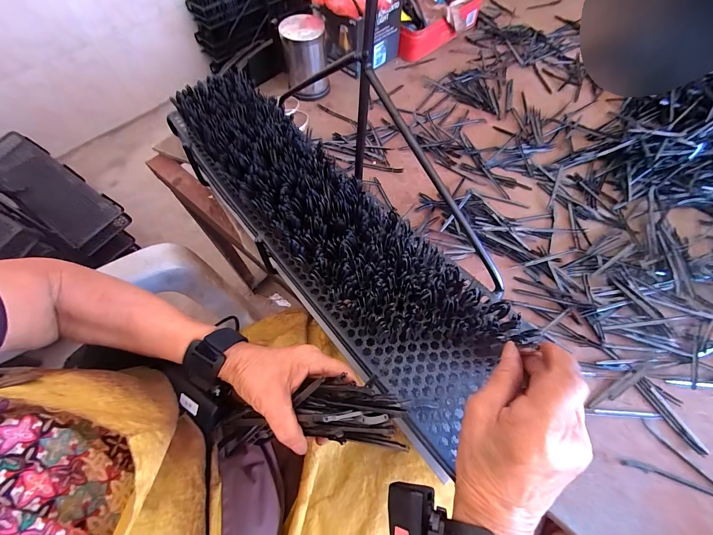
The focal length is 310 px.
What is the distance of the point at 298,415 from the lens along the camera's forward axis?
25.2 cm

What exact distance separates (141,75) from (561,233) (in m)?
1.55

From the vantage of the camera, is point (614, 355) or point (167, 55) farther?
point (167, 55)

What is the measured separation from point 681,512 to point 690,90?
657mm

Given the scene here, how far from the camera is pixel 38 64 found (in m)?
0.99

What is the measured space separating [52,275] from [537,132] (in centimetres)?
71.9

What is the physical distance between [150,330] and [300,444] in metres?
0.17

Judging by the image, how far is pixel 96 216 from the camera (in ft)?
3.29

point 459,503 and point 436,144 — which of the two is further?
point 436,144

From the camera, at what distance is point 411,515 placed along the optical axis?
0.21 meters

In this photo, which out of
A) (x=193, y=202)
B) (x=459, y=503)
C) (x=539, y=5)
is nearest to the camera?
(x=459, y=503)

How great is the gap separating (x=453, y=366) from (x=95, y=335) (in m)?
0.33

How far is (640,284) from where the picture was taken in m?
0.41

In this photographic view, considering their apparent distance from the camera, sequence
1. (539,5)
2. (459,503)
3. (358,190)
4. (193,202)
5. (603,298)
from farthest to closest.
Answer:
(539,5)
(193,202)
(603,298)
(358,190)
(459,503)

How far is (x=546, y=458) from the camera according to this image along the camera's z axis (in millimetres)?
150

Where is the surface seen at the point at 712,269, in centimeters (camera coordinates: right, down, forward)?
(49.5, 0.3, 42.7)

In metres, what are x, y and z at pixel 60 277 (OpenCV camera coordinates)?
(-0.259, 0.009, 0.269)

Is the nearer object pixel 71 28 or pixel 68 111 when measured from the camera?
pixel 71 28

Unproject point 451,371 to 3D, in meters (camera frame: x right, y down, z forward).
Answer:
(0.086, 0.094, 0.277)

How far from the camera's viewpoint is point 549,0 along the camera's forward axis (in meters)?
0.78

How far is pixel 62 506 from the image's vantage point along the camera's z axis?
7.58 inches

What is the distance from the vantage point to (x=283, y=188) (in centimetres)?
34.3

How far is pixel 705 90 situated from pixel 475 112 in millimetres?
382
